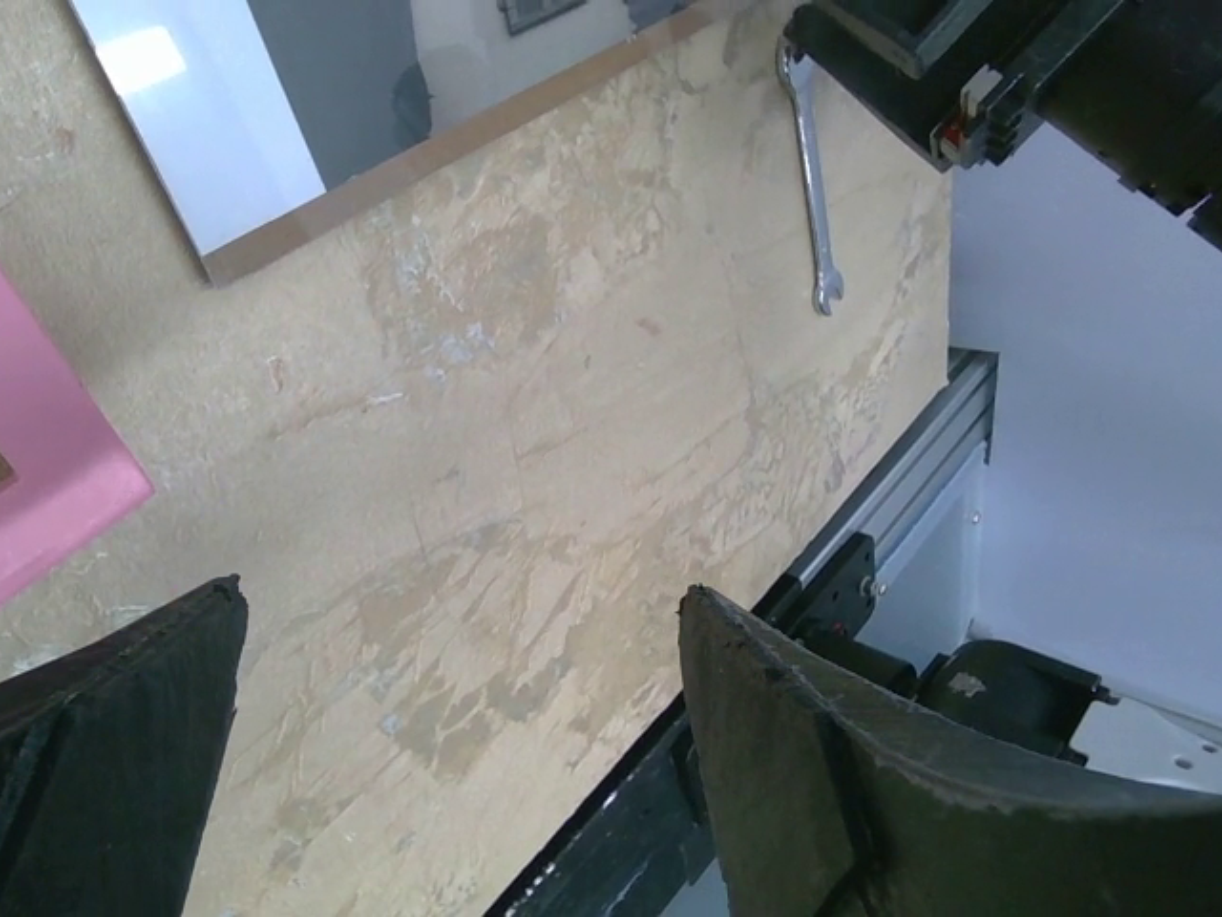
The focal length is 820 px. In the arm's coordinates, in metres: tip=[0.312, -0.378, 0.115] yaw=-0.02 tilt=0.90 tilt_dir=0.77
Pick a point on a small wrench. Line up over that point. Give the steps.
Small wrench: at (795, 67)
Going straight down, the gripper lands at: (231, 487)
Error right in the image ≈ 0.250 m
Error up in the image ≈ 0.139 m
Image right, in the arm's axes = (cos(yaw), sin(yaw)) = (cos(-0.02), sin(-0.02)) = (1.000, -0.020)
Image up, in the arm's axes = (-sin(yaw), cos(yaw)) = (0.020, 1.000)
Move = error right × image right + error up × image up = 0.250 × (1.000, -0.020) + 0.139 × (0.020, 1.000) = (0.253, 0.134) m
New position = tip + move = (0.312, -0.378) + (0.253, 0.134) = (0.565, -0.244) m
Length of the move = √(0.253² + 0.134²) = 0.286 m
Lined up already (within 0.02 m)? 0.286 ≥ 0.02, so no
